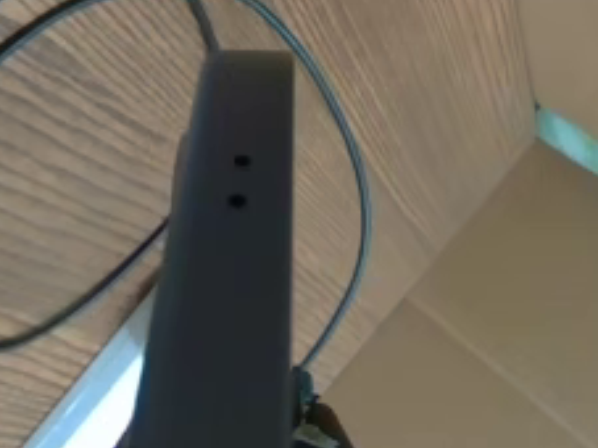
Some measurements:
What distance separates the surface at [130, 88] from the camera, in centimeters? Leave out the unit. 40.0
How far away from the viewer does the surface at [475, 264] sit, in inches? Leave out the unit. 34.6
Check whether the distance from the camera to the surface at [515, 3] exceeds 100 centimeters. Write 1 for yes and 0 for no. 0
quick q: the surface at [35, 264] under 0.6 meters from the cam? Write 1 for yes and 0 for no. 1
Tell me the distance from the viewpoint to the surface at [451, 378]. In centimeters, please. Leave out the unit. 85.6
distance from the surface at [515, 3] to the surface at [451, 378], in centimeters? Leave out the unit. 37.1
